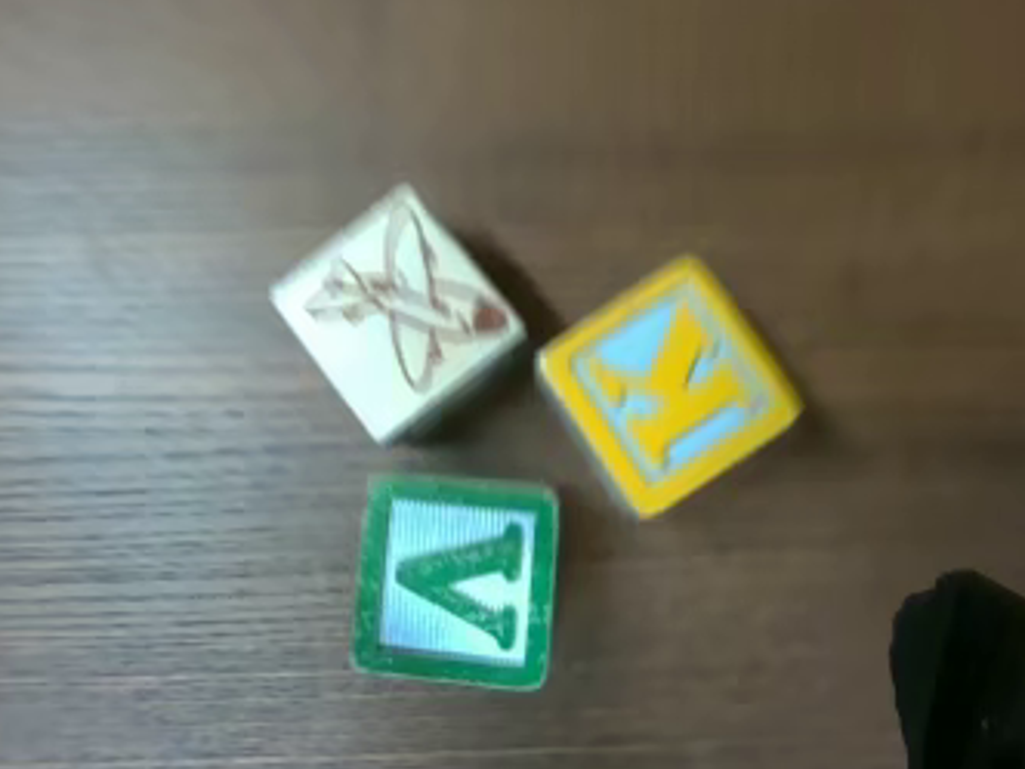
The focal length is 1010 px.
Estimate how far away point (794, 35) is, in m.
0.192
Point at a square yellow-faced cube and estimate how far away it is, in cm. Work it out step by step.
Position in the image: (665, 378)
Endpoints: (584, 442), (751, 331)
Apparent size = sqrt((751 - 584)**2 + (442 - 331)**2) = 201 px
Physical size ~ 3.1 cm
Distance from the camera = focal length * physical size / apparent size = 1010 * 3.1 / 201 = 15.6 cm
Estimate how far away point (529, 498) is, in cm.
15.3
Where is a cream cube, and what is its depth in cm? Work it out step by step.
Position in the image: (390, 304)
Endpoints: (337, 238), (458, 394)
Apparent size = sqrt((458 - 337)**2 + (394 - 238)**2) = 197 px
Physical size ~ 3.2 cm
Distance from the camera = focal length * physical size / apparent size = 1010 * 3.2 / 197 = 16.4 cm
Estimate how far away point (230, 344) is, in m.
0.192
